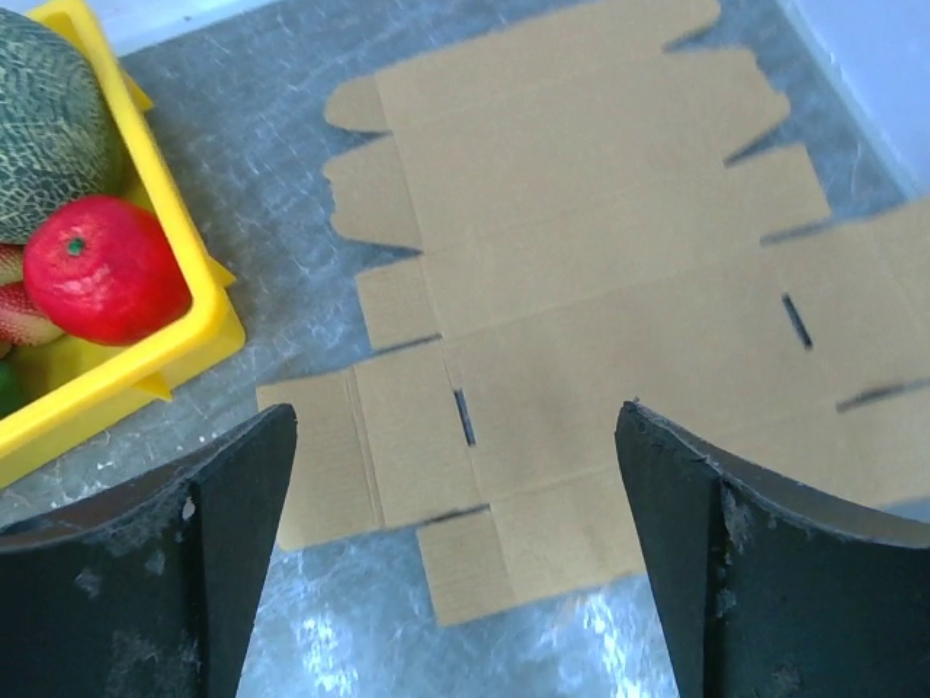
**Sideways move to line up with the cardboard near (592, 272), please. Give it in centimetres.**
right 7.5 cm

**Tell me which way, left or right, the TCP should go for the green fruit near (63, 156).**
left

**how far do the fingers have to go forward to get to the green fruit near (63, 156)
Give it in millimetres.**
180 mm

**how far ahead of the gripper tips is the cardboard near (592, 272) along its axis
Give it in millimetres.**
147 mm

